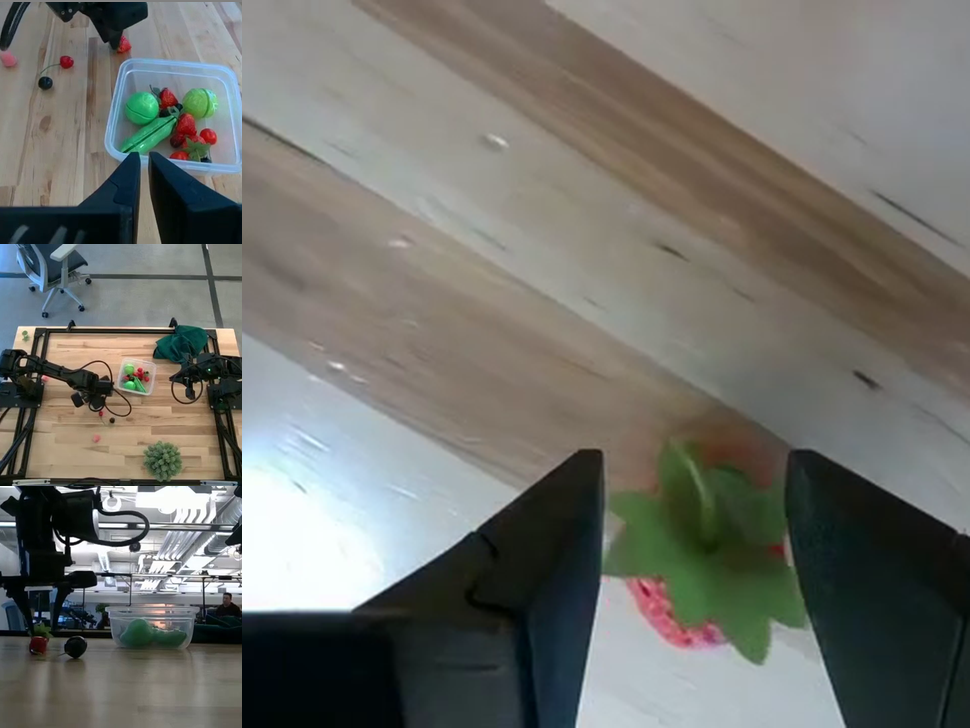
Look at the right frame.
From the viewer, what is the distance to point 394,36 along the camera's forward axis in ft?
0.372

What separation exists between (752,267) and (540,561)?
0.069m

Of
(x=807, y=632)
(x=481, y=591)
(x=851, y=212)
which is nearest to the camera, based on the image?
(x=481, y=591)

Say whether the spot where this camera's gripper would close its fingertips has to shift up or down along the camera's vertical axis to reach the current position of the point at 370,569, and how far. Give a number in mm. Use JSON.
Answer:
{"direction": "down", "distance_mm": 30}

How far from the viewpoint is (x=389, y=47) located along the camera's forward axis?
11.4cm

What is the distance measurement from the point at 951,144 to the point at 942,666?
8.0 cm

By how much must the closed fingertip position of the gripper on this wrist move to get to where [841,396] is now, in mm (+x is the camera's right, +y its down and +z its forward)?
(28, -14, 13)

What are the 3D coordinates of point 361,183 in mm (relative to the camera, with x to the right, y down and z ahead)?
(-45, -34, 125)

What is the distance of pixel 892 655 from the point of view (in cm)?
6.9

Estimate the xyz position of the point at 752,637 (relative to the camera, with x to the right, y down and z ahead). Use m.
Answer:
(0.028, 0.052, 0.122)

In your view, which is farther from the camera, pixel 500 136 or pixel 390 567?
pixel 390 567

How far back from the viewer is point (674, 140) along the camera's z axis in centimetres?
11.0

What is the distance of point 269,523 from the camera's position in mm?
165

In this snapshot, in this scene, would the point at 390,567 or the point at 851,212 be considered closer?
the point at 851,212

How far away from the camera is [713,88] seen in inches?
4.17

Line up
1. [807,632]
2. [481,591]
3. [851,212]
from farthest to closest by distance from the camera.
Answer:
[807,632]
[851,212]
[481,591]

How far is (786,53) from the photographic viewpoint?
10.2 centimetres

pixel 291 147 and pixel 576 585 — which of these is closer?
pixel 576 585

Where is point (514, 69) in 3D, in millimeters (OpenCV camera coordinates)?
(-15, -50, 111)

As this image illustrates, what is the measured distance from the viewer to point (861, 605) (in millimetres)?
76

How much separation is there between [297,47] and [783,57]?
0.083 metres

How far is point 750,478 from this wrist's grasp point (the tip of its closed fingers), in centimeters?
2.6

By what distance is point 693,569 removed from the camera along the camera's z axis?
0.123 m

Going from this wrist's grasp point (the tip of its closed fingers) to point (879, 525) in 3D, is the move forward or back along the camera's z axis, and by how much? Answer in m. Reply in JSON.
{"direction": "back", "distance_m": 0.033}

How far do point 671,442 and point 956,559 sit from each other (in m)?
0.070

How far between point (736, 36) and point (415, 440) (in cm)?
10.2

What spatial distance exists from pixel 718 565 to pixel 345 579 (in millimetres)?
98
